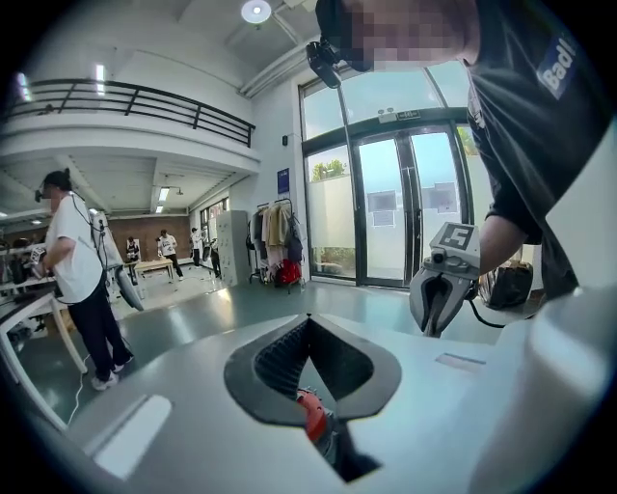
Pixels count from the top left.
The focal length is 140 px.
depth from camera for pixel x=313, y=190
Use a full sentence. The distance between the lens and pixel x=313, y=190 is 108.4 inches.
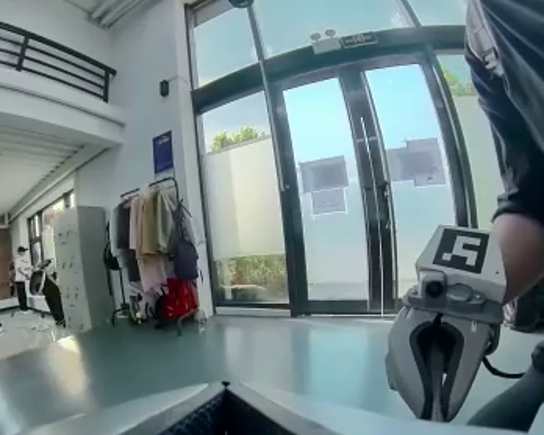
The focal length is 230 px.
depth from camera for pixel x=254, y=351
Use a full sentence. The distance between the lens and pixel x=254, y=351 is 63.2 inches.
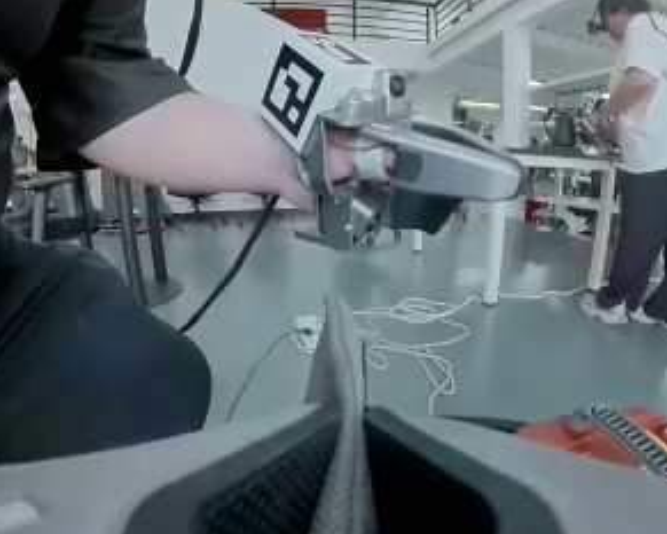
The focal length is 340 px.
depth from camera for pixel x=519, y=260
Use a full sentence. The distance between the lens and pixel x=519, y=260 is 95.1 inches.
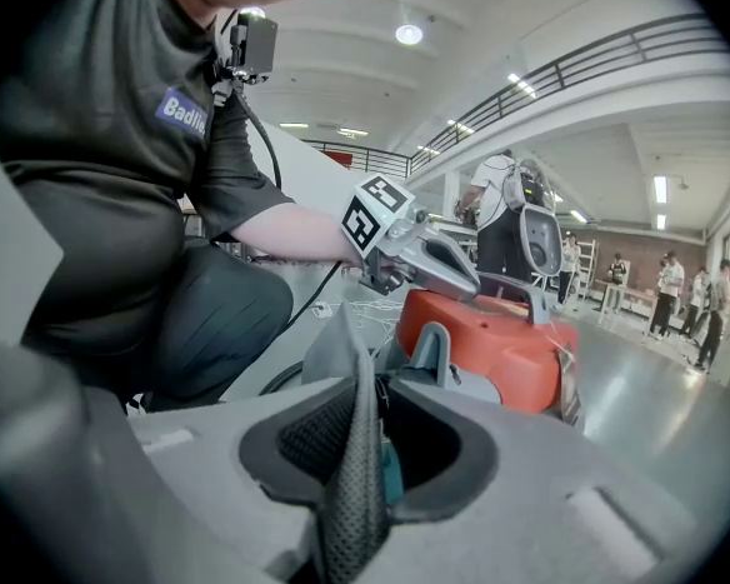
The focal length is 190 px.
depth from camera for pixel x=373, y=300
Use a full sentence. The distance between the lens and pixel x=373, y=300 is 67.3 inches.
